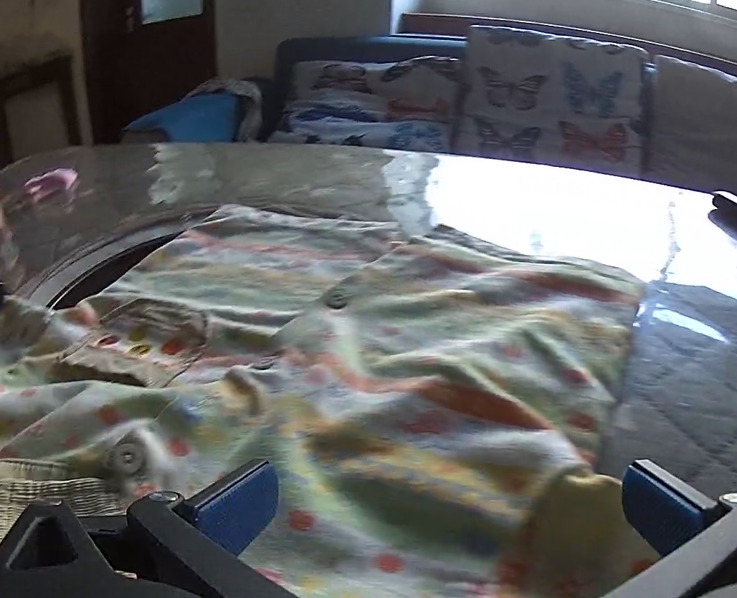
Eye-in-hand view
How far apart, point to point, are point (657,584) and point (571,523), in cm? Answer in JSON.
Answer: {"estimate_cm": 11.5}
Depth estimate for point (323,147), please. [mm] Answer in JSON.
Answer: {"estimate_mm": 599}
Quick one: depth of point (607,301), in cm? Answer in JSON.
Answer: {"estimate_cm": 28.4}
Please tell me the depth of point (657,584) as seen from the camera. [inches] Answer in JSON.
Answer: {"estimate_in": 2.2}
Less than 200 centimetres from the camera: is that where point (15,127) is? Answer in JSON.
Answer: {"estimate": false}
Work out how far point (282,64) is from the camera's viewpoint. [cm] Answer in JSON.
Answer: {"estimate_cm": 188.7}
